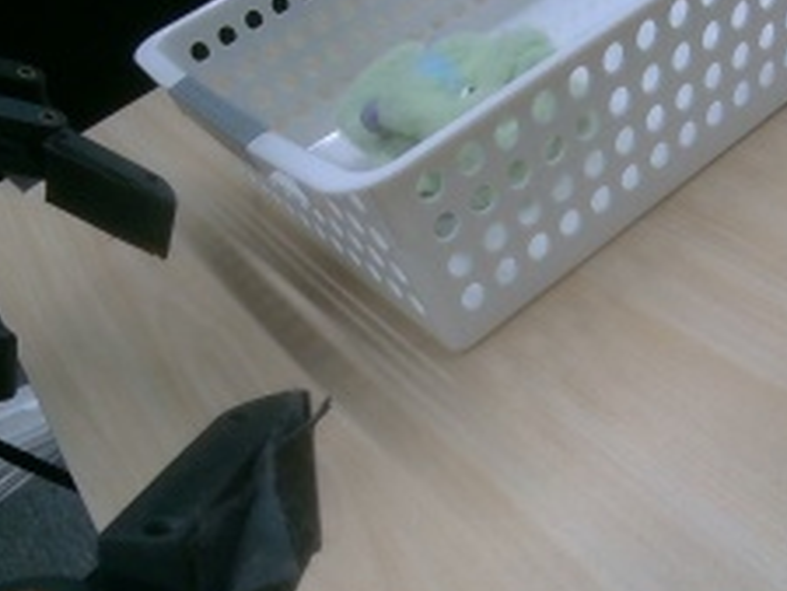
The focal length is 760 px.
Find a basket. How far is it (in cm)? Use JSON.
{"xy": [459, 222], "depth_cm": 23.6}
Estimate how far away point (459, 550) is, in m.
0.22
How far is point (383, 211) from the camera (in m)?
0.22
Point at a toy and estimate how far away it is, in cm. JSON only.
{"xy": [428, 78], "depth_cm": 31.2}
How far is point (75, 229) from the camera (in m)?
0.42
